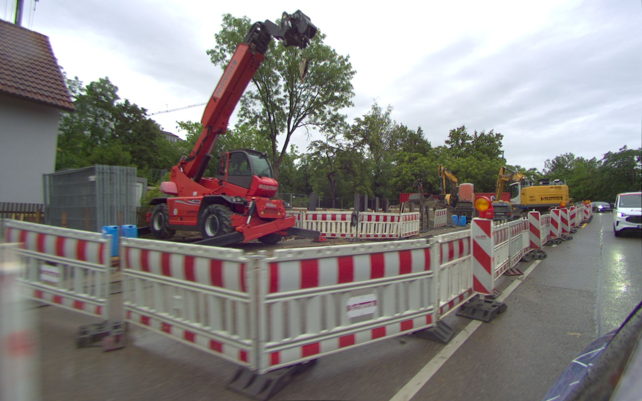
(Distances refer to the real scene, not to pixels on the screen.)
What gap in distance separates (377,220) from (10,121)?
12537 mm

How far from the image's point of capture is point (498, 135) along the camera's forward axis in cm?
5819

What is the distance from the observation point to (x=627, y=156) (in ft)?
175

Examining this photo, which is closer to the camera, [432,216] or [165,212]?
[165,212]

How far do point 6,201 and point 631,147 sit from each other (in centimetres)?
7380

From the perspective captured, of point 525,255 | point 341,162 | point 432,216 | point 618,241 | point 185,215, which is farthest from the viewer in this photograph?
point 341,162

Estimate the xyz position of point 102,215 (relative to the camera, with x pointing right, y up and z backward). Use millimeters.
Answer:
(-4944, -418, -7646)

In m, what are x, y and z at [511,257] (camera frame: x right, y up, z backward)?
(4.17, -1.26, -7.13)

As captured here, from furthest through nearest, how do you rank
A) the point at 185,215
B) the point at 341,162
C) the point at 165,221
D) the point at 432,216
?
the point at 341,162
the point at 432,216
the point at 165,221
the point at 185,215

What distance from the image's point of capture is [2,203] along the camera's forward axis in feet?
32.9

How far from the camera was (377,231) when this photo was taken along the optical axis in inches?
514

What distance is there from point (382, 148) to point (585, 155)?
67.9m

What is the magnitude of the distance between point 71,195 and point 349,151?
27030 millimetres

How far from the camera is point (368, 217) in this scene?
12708mm

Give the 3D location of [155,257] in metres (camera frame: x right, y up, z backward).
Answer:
(-3.75, -1.37, -7.75)

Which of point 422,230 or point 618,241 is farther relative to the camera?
point 422,230

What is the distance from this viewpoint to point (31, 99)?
33.2 feet

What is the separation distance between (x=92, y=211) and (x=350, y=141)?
25075 mm

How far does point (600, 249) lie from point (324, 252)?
8.67 m

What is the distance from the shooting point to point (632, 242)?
39.8 feet

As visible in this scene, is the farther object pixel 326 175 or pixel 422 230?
pixel 326 175

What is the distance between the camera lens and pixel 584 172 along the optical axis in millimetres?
63563

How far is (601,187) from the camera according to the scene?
196 ft
